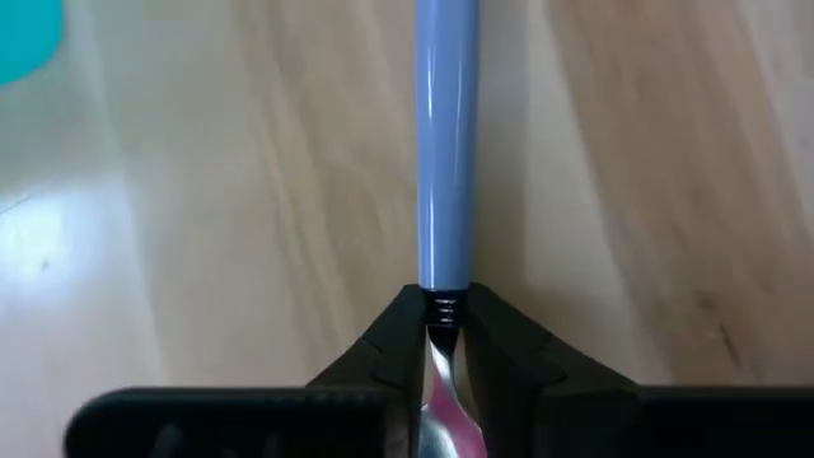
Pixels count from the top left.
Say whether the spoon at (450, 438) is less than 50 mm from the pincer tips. yes
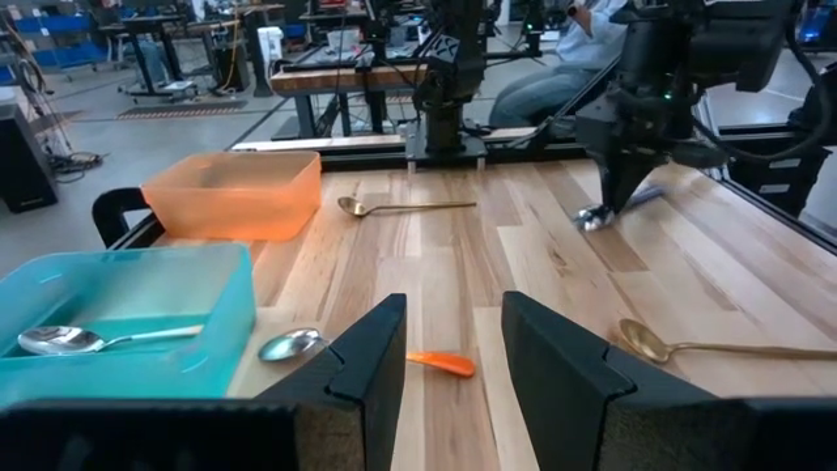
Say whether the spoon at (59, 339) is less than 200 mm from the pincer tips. no
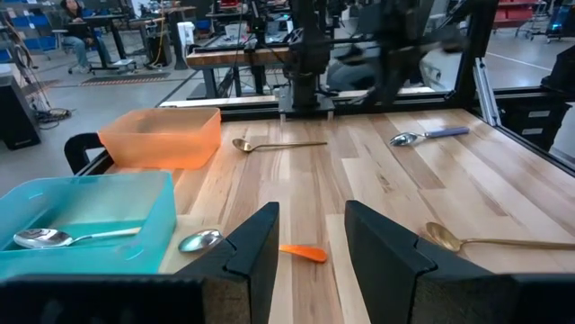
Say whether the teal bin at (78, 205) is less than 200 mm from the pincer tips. no
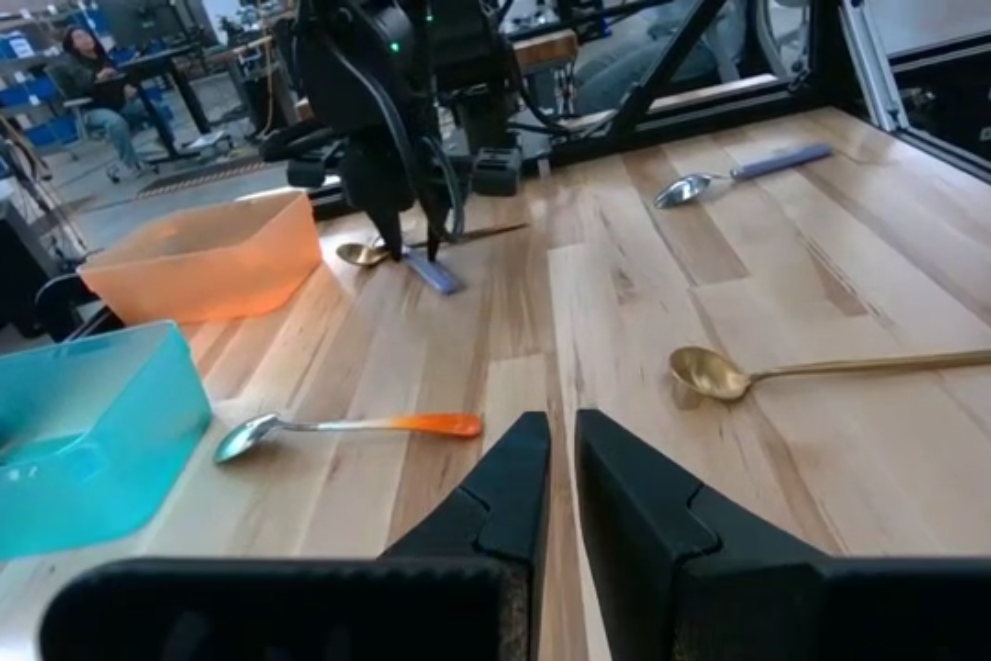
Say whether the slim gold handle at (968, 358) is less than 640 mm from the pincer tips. yes
